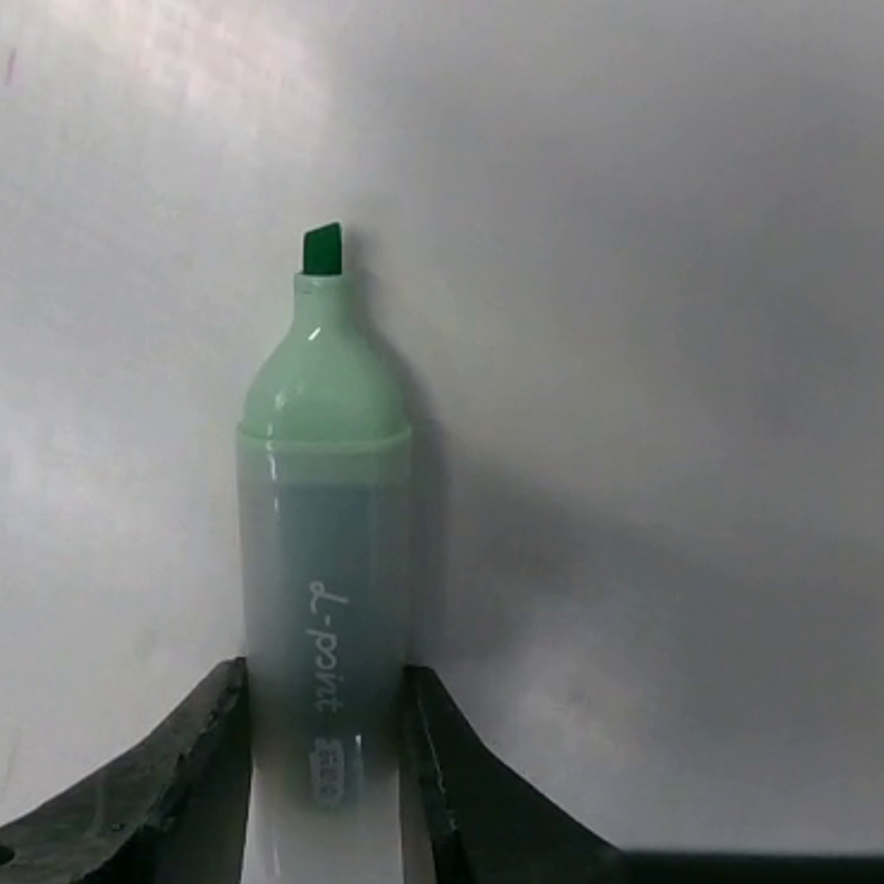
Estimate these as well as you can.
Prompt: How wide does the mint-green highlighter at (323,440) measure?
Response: 2.3 centimetres

